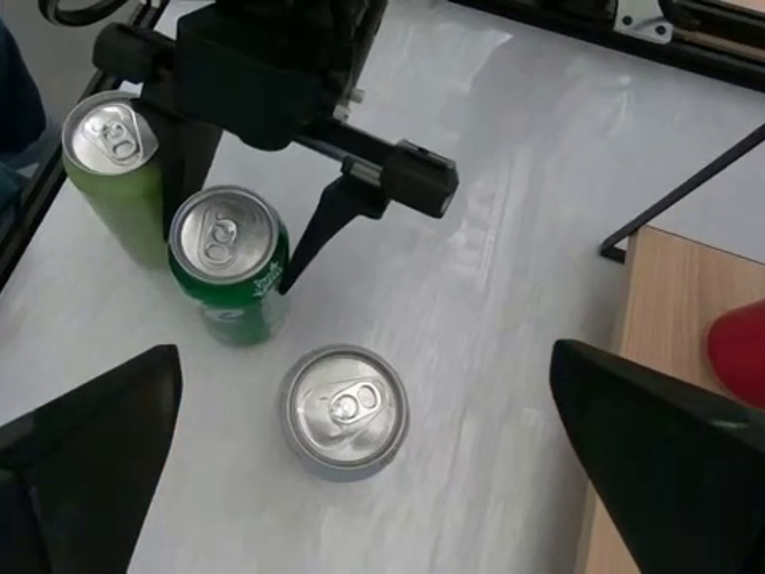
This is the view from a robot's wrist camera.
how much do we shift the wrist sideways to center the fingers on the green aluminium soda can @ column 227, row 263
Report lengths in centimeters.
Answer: Best guess: 5.6cm left.
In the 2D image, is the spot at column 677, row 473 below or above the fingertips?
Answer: The spot at column 677, row 473 appears below the fingertips in the 2D image.
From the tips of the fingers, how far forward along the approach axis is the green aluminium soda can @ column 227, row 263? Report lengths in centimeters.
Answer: 15.1cm.
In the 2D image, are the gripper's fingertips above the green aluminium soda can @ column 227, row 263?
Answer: No.
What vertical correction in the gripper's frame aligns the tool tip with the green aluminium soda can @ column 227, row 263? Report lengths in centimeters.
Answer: Move 2.4cm down.
